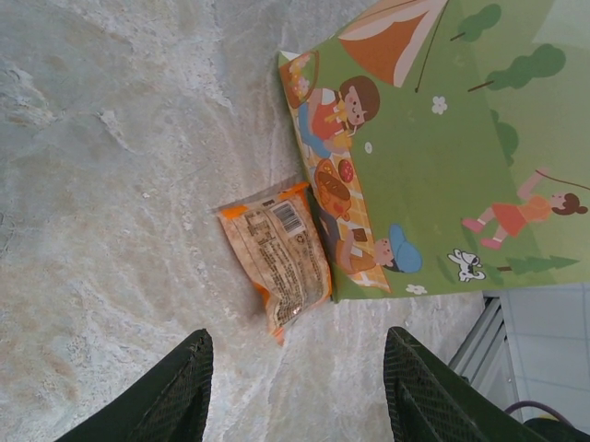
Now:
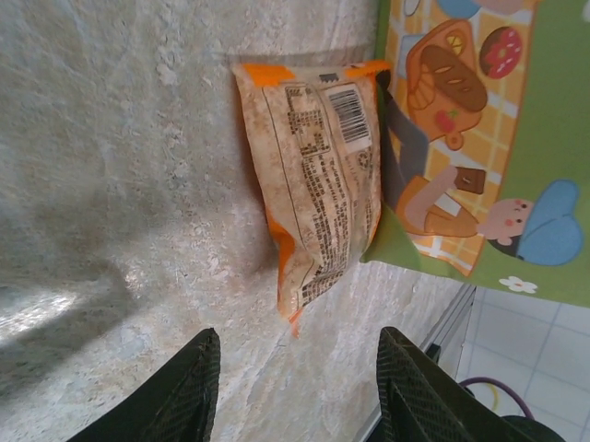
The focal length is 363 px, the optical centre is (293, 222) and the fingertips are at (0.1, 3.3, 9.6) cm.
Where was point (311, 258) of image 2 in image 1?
[275, 296]
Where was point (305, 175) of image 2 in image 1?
[263, 254]
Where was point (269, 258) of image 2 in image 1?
[261, 305]
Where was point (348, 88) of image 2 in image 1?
[284, 203]
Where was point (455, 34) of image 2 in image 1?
[326, 165]
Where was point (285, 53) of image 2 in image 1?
[243, 198]
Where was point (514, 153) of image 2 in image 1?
[369, 216]
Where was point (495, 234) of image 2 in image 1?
[383, 261]
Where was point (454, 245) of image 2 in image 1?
[372, 274]
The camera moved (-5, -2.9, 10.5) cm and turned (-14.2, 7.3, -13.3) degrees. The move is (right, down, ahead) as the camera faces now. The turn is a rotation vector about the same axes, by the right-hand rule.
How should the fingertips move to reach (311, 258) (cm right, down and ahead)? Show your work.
Same point in image 1: (275, 296)
Lens distortion: small
With the camera's turn undone = (275, 296) rotated by (14.2, -7.3, 13.3) degrees = (223, 195)
Disparity in x = 223 - 311 = -88 px
Pixels from centre = 223 - 293 = -70 px
Depth = (focal length * move right - pixels from centre * move ahead) / disparity = (363 * (-5) - (-70) * 10.5) / (-88) = (-1815 - (-735)) / (-88) = -1080 / (-88) = 12.3 cm
Right of the camera = (x - centre x) * depth / focal length = (311 - 293) * 12.3 / 363 = 0.6 cm
Down from the camera = (y - centre y) * depth / focal length = (258 - 222) * 12.3 / 363 = 1.2 cm
From the fingertips = (right, down, depth) - fingertips = (0.6, 1.2, 12.3) - (0.1, 3.3, 9.6) = (0.5, -2.1, 2.7) cm
Would the fingertips close on that exact spot? no
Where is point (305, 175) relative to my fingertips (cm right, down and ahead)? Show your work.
Same point in image 1: (263, 254)
Lens distortion: small
With the camera's turn undone = (263, 254) rotated by (14.2, -7.3, 13.3) degrees = (219, 150)
Disparity in x = 219 - 305 = -86 px
Pixels from centre = 219 - 293 = -74 px
Depth = (focal length * move right - pixels from centre * move ahead) / disparity = (363 * (-5) - (-74) * 10.5) / (-86) = (-1815 - (-777)) / (-86) = -1038 / (-86) = 12.1 cm
Right of the camera = (x - centre x) * depth / focal length = (305 - 293) * 12.1 / 363 = 0.4 cm
Down from the camera = (y - centre y) * depth / focal length = (175 - 222) * 12.1 / 363 = -1.6 cm
From the fingertips = (right, down, depth) - fingertips = (0.4, -1.6, 12.1) - (0.1, 3.3, 9.6) = (0.3, -4.9, 2.5) cm
Would the fingertips close on that exact spot? no
